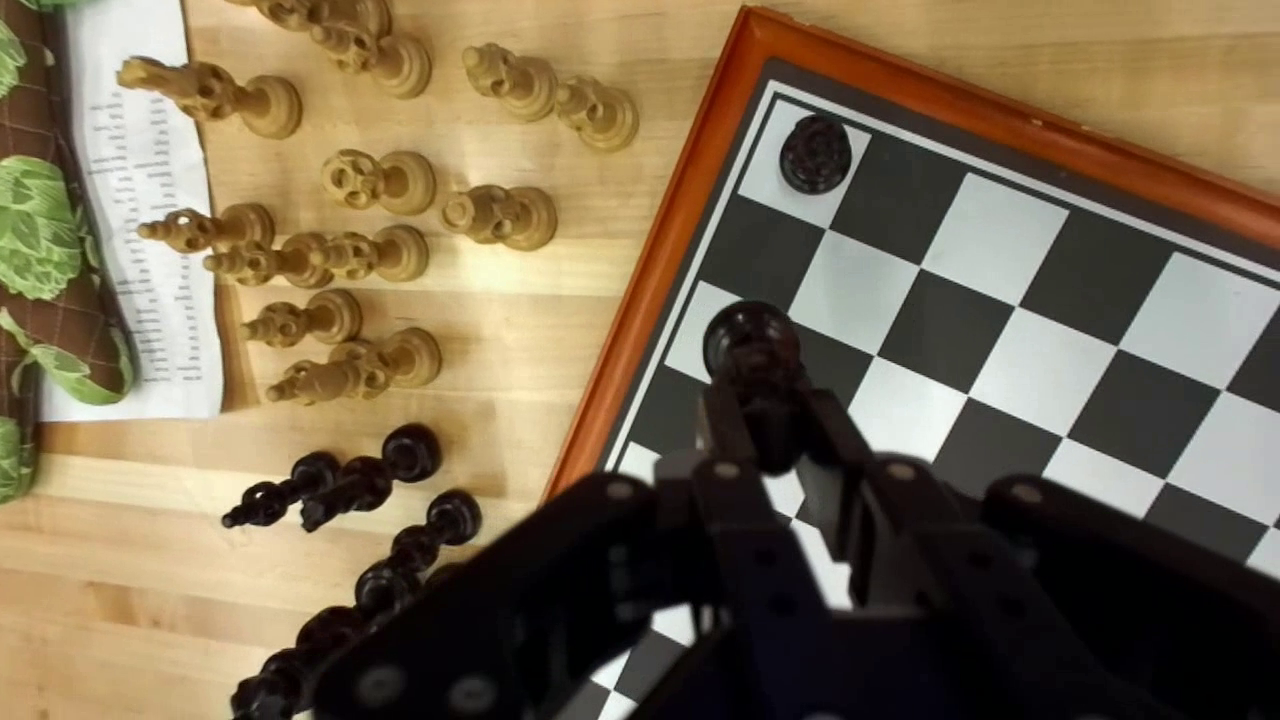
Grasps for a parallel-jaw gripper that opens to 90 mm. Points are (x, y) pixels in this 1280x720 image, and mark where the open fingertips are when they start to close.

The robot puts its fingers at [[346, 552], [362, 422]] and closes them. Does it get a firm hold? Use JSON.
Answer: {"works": true}

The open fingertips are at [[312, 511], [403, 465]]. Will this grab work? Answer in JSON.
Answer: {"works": true}

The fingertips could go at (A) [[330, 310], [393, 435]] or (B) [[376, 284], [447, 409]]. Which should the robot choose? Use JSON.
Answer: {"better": "A", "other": "misses"}

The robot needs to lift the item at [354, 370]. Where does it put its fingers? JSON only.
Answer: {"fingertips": [[317, 342], [399, 399]]}

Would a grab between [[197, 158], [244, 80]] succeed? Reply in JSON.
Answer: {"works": false, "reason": "slips"}

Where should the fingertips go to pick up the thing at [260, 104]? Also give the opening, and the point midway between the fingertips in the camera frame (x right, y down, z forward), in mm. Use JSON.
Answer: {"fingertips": [[162, 51], [218, 129]], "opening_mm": 41, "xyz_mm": [-193, -116, 314]}

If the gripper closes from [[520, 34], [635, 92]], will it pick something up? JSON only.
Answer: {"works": false, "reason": "blocked"}

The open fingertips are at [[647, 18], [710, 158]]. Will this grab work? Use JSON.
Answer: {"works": false, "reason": "misses"}

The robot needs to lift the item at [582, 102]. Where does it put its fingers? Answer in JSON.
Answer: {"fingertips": [[534, 80], [652, 142]]}

